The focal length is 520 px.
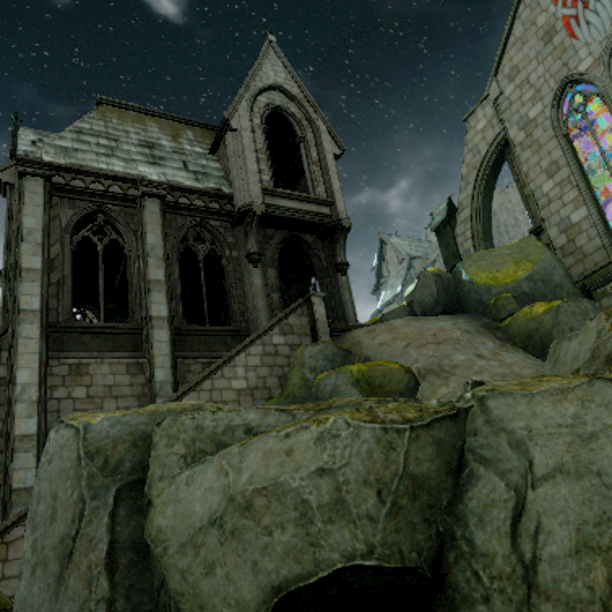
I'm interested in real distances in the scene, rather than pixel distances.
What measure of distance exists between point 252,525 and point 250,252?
53.1 ft

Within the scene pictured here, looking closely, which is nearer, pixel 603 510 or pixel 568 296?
pixel 603 510

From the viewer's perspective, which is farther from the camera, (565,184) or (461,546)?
(565,184)

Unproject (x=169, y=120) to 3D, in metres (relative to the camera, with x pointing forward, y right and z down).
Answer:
(24.54, -5.87, -8.21)

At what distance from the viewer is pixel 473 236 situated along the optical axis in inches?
825

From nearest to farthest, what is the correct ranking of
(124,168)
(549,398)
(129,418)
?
(549,398)
(129,418)
(124,168)

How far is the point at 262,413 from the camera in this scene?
5483 mm

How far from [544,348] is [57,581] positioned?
10.9m

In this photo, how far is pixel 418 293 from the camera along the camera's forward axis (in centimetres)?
1686

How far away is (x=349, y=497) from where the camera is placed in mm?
3264

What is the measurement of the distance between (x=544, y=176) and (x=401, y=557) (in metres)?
18.2

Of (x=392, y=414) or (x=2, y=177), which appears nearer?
(x=392, y=414)

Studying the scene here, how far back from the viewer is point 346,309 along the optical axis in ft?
67.3

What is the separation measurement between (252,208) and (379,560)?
56.4ft

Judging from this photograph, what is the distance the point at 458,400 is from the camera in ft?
12.0

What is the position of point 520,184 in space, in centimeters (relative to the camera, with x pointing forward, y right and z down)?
(1932, 837, -474)

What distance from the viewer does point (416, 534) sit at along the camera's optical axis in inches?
126

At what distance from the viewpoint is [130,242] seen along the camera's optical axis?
60.4 ft

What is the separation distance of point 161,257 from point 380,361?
8801mm

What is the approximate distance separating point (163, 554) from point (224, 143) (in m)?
20.0

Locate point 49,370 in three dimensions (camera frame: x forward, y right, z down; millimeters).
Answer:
(15253, -6814, 1790)

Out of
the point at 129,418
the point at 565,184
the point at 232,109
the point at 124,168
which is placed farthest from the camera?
the point at 232,109

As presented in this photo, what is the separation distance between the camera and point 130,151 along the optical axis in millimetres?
20767
